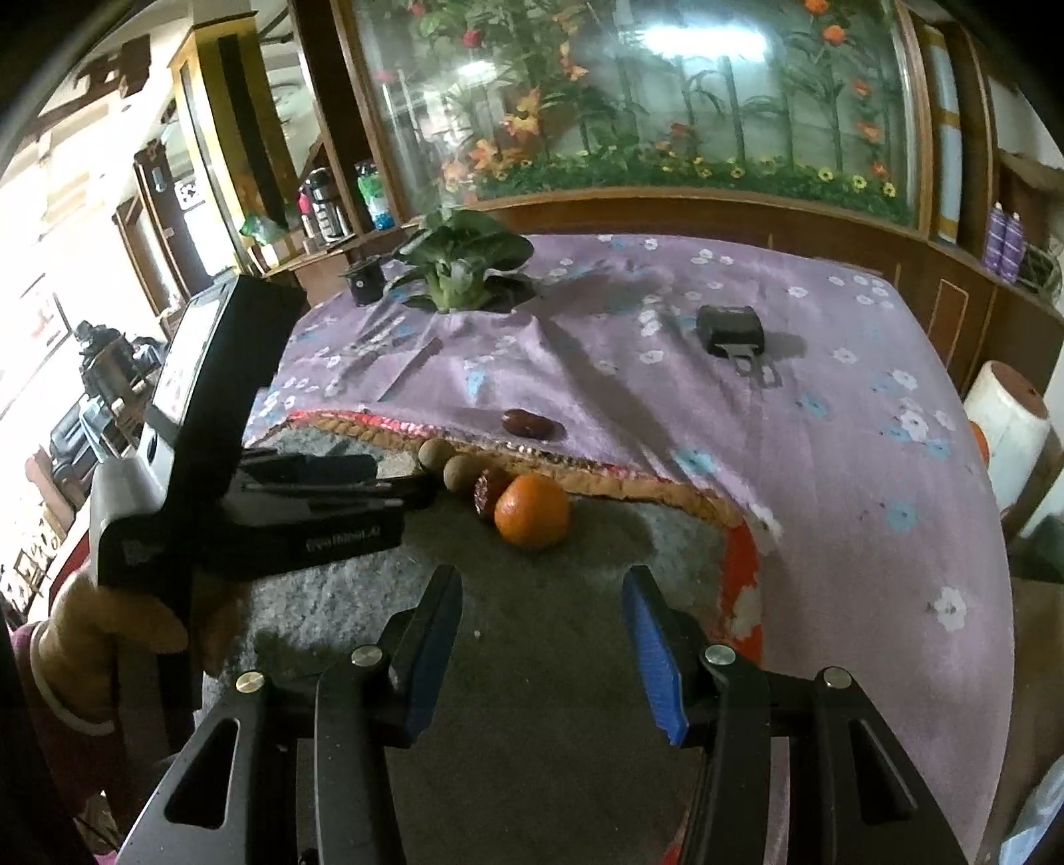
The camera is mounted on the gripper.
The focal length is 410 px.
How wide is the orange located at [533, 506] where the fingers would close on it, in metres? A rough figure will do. 0.03 m
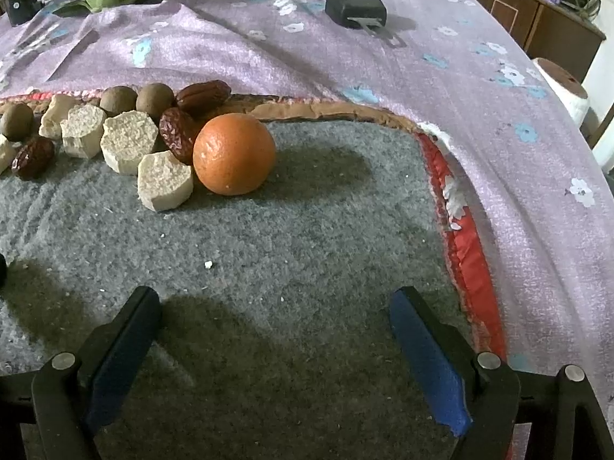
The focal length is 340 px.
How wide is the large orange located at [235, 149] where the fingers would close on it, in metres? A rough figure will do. 0.03 m
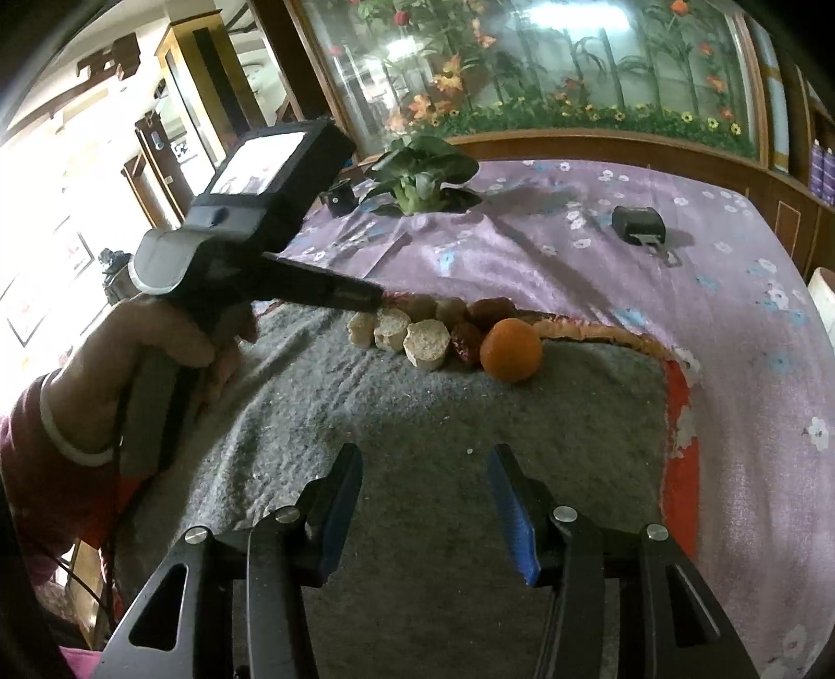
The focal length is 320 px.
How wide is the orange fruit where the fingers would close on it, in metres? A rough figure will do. 0.03 m
